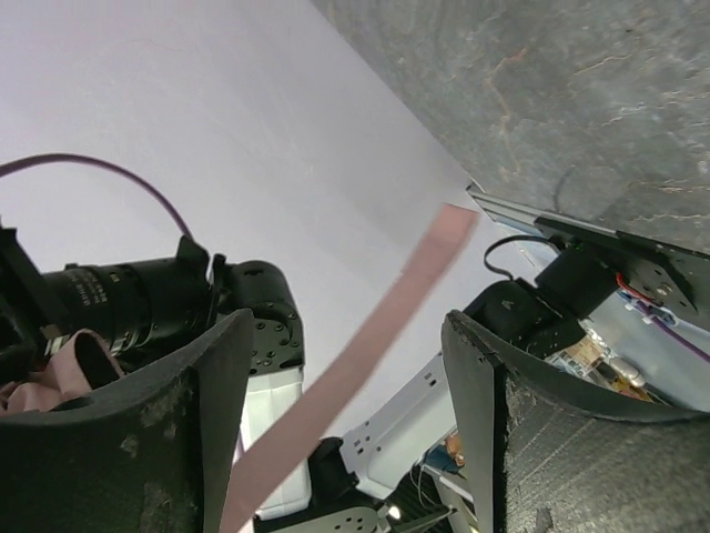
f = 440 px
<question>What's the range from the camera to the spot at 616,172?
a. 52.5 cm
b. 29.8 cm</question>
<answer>b</answer>
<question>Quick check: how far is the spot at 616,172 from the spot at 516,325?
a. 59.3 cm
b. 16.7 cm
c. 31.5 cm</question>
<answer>b</answer>
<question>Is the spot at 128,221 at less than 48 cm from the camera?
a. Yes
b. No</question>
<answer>b</answer>
